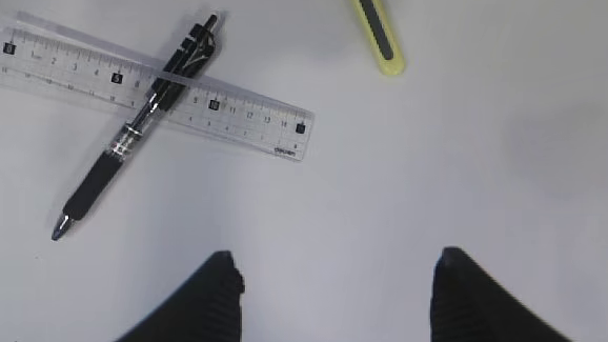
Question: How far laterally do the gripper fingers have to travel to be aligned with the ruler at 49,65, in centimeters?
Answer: 13.9 centimeters left

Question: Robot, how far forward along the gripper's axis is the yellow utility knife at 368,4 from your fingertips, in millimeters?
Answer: 200 millimeters

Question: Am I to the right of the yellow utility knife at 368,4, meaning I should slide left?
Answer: no

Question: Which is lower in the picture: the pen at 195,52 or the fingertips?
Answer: the fingertips

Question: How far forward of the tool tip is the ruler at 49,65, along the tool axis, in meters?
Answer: 0.160 meters

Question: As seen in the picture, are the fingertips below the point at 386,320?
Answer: no

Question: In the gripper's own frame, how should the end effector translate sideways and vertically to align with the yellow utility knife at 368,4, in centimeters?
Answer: 2.3 centimeters right; 3.0 centimeters up

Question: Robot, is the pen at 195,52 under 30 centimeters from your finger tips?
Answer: yes

